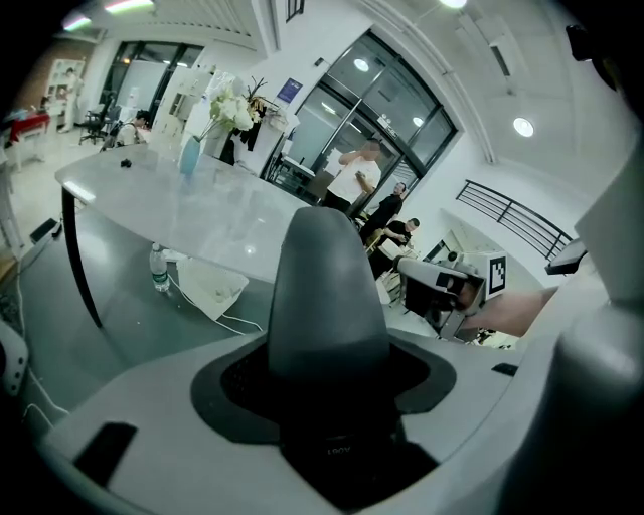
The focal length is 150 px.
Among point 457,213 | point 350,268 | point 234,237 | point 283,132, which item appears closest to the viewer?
point 350,268

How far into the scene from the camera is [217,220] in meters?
0.308

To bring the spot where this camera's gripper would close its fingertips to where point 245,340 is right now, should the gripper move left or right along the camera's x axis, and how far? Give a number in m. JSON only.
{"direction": "left", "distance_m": 0.058}

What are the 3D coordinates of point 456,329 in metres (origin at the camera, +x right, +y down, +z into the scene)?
(0.198, 0.108, 0.171)

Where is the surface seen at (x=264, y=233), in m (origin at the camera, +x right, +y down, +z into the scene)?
(-0.155, -0.062, 0.379)

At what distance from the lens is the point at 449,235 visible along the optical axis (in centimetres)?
434.7

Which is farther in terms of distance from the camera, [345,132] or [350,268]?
[345,132]

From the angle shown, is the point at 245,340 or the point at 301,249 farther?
the point at 301,249

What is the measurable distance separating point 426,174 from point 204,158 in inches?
175.10

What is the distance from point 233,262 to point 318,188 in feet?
10.557

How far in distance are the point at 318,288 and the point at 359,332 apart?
3.6 centimetres

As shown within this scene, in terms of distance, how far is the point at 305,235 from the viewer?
116 mm

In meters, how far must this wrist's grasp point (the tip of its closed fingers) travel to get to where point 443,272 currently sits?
0.160

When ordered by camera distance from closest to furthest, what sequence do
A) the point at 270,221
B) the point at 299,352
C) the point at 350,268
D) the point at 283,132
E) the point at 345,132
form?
the point at 299,352
the point at 350,268
the point at 270,221
the point at 283,132
the point at 345,132

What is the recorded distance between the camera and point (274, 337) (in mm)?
80

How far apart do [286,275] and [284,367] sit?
5.7 centimetres

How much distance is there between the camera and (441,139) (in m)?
2.719

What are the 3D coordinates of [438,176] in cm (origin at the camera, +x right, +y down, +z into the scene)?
(288.7, -204.5, 302.5)

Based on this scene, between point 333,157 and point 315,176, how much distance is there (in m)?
0.550

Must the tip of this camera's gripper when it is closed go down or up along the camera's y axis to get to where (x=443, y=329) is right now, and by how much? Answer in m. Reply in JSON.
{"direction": "down", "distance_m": 0.054}

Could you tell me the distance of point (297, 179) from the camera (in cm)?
285.8

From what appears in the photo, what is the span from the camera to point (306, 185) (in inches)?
117.46

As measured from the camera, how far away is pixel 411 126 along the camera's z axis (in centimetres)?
251.0

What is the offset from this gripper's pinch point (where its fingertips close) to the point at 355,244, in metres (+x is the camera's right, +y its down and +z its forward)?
(0.017, -0.063, 0.005)

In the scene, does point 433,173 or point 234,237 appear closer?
point 234,237

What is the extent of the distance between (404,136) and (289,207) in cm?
379.2

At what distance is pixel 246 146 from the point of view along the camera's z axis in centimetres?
207.8
